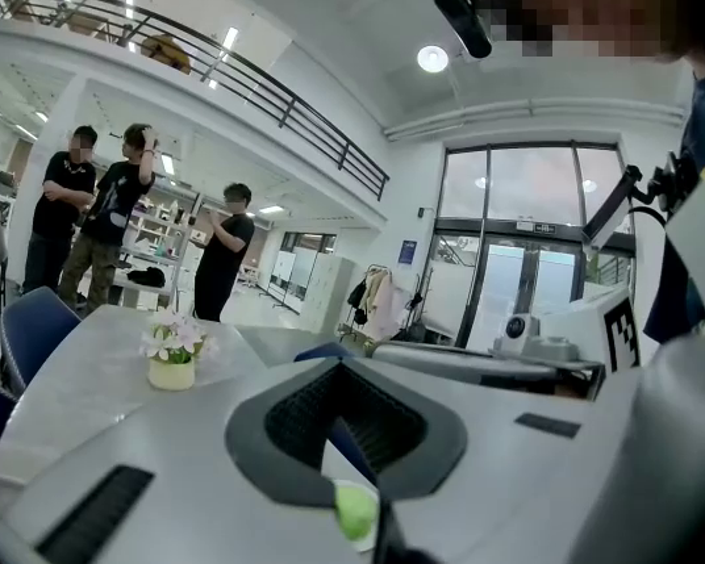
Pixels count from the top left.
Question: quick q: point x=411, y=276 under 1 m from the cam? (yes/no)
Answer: no

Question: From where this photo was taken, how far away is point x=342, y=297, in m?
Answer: 4.310 m

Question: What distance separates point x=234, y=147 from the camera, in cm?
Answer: 199.0 cm

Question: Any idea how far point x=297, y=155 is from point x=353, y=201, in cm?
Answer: 137.5 cm

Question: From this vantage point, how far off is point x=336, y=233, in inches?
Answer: 197.6 in

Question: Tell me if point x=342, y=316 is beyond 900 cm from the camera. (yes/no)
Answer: no

